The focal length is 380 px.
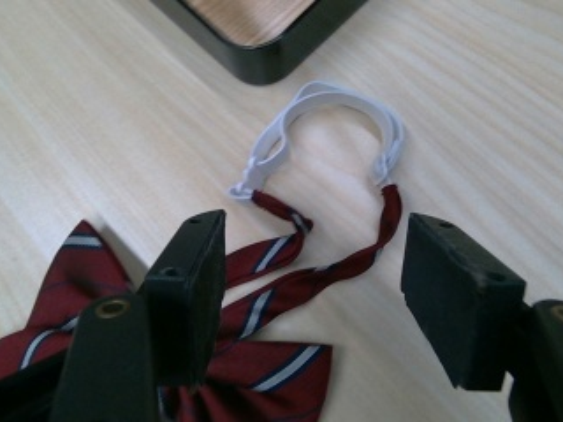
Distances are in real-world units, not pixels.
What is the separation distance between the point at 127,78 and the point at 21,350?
0.13 m

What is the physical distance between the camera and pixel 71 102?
19.2 cm

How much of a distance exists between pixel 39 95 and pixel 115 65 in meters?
0.04

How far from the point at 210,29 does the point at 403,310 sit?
141 mm

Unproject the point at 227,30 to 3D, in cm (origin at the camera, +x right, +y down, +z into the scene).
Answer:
(-2.6, -8.7, 18.3)

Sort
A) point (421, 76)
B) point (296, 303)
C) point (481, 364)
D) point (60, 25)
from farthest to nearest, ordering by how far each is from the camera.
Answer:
point (60, 25) > point (421, 76) > point (296, 303) > point (481, 364)

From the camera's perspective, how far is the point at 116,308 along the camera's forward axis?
0.07 m

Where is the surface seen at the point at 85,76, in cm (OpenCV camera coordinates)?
(-10.1, -6.9, 19.5)

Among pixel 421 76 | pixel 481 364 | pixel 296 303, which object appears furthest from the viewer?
pixel 421 76

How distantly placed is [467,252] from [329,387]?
9.9cm

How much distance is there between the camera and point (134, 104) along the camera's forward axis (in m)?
0.19

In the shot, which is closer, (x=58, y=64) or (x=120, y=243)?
(x=120, y=243)

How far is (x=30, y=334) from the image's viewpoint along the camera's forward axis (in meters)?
0.16

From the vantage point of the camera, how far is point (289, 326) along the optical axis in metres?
0.16

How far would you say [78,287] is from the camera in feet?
0.53

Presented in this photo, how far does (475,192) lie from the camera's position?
0.17 m

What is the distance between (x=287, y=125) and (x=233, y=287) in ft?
0.25

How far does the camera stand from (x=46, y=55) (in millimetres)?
200

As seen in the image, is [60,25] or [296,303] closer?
[296,303]

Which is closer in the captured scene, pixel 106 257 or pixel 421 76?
pixel 106 257

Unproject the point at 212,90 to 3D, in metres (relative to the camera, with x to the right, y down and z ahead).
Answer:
(-0.034, -0.059, 0.187)

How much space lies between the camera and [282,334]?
0.16 meters

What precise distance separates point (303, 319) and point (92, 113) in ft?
0.47
